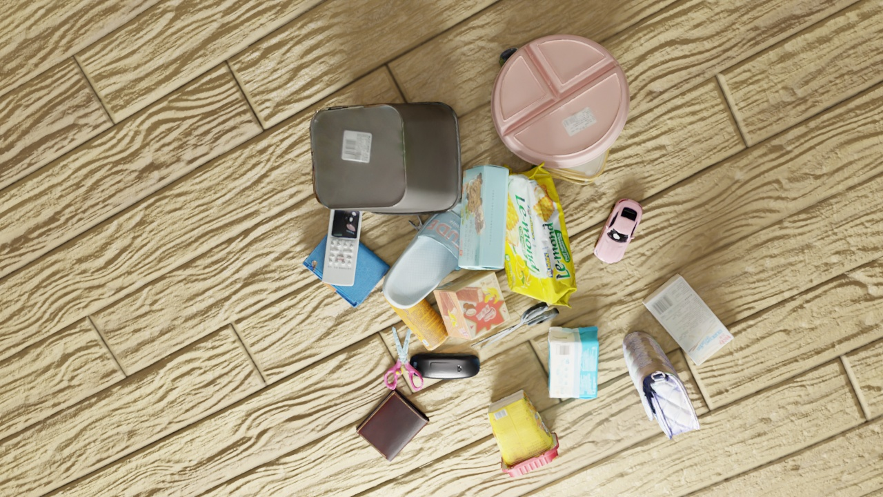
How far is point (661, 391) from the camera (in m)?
1.07
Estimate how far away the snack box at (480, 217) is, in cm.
107.2
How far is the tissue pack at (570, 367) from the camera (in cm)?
117.6
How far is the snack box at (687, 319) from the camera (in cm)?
116.6
